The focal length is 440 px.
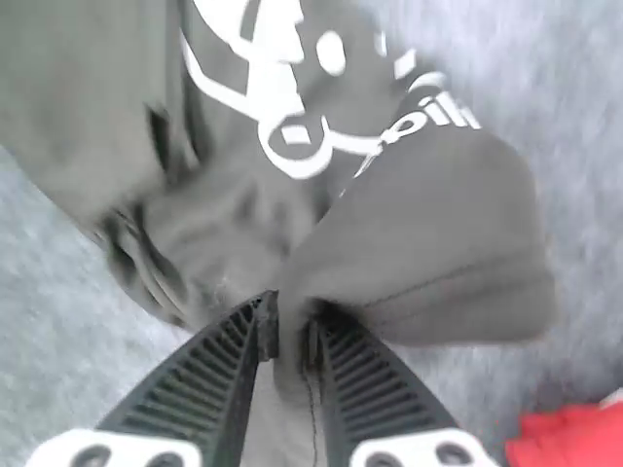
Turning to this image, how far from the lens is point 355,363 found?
9.9cm

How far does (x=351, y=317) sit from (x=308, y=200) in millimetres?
83

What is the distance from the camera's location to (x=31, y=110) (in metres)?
0.186

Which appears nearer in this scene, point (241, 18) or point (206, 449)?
point (206, 449)

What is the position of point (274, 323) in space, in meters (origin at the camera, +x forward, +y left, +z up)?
(0.122, 0.013, -0.025)

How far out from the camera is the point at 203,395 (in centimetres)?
8.8

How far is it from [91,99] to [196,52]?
1.91 inches

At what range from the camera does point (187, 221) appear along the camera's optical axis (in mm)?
192

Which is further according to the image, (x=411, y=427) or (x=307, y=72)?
(x=307, y=72)

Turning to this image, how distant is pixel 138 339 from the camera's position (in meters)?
0.206

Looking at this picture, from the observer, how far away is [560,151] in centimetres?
20.0

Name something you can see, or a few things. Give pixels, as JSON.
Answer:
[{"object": "dark olive shirt", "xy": [438, 254]}]

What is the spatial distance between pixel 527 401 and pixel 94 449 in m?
0.212

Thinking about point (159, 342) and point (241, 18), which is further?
point (159, 342)

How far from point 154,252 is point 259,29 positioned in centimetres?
10.6

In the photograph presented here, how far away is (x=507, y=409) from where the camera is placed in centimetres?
22.2

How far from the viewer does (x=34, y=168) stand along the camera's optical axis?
0.189 m

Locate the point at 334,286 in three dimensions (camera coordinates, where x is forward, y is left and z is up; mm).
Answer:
(122, -4, -15)
